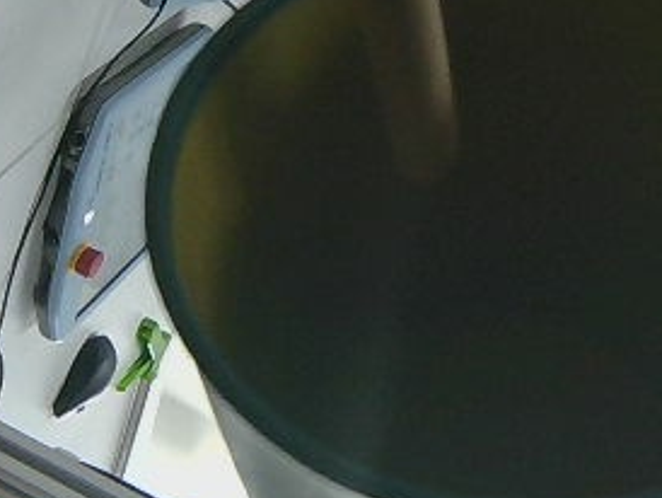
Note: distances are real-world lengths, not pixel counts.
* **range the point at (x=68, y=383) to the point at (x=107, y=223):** 0.31 m
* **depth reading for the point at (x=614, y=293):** 0.16 m
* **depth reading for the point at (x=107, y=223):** 1.13 m
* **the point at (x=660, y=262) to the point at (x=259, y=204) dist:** 0.05 m
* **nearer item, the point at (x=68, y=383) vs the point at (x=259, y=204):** the point at (x=259, y=204)
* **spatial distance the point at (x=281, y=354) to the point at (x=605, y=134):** 0.05 m
